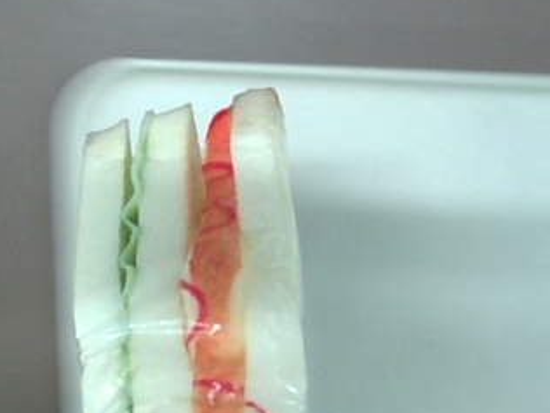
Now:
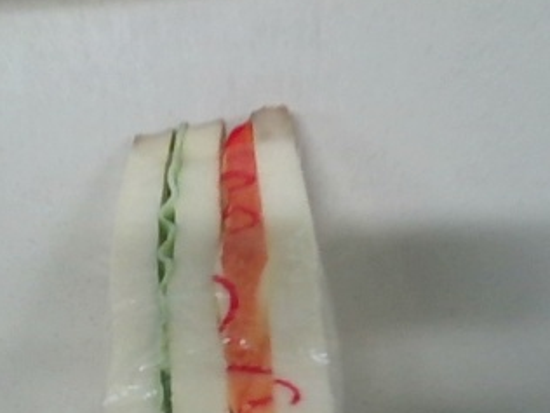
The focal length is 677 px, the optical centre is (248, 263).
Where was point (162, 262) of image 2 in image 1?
moved
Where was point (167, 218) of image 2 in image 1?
moved
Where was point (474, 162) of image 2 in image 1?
out of view
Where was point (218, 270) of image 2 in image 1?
moved
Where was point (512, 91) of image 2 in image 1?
out of view
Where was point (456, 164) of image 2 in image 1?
out of view
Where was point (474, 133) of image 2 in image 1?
out of view
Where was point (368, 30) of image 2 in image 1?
out of view
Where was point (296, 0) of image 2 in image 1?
out of view
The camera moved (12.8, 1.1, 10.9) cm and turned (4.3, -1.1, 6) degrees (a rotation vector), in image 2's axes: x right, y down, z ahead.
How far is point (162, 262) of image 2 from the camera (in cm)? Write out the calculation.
Match in image 1: it moved, so can't triangulate
Depth ≈ 16.4 cm
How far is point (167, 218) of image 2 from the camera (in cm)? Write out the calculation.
Match in image 1: it moved, so can't triangulate
Depth ≈ 17.3 cm
